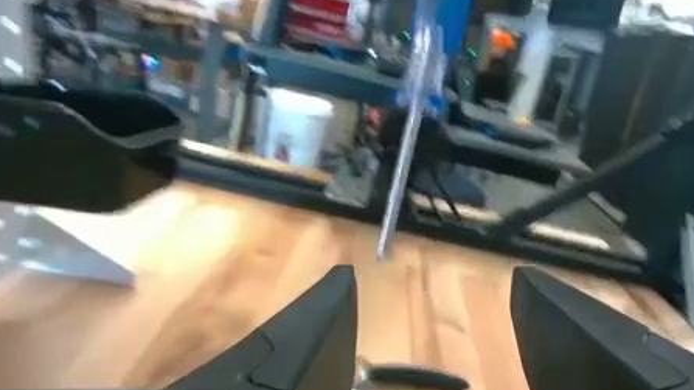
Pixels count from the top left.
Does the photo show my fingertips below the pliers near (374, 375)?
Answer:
No.
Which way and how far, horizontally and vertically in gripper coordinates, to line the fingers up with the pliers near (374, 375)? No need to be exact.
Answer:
Left 2 centimeters, down 17 centimeters.
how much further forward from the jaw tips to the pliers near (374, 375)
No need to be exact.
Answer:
Around 18 centimeters.
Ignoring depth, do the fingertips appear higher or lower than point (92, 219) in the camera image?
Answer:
Lower.
